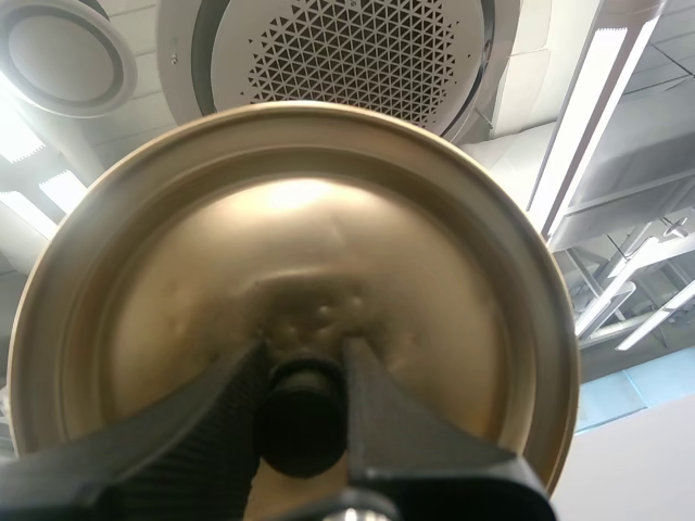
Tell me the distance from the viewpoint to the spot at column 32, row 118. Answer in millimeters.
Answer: 1023 millimeters
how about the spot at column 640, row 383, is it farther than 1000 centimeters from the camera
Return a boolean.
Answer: false
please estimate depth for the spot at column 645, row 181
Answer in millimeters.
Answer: 2455 millimeters
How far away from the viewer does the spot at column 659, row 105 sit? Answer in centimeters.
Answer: 232.4 centimeters
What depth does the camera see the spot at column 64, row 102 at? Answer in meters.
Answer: 1.022 meters
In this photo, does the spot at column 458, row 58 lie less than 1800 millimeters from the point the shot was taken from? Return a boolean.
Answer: true
